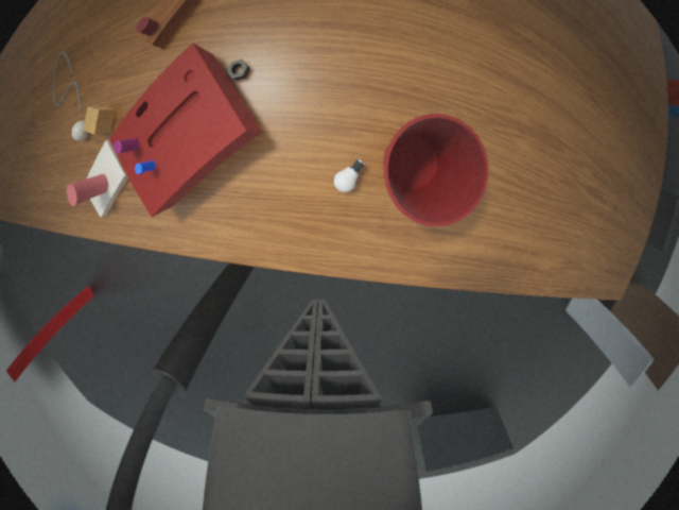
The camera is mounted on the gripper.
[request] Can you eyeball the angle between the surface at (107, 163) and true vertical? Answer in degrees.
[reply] Around 90°
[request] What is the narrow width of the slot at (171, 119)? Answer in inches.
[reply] Around 0.5 inches
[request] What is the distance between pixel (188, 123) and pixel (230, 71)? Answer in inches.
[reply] Around 2.7 inches
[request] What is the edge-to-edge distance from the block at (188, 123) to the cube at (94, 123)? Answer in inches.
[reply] Around 2.1 inches
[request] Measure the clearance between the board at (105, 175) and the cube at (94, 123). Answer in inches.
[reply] Around 0.5 inches
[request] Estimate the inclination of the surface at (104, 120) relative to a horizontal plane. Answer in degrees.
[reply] Around 90°
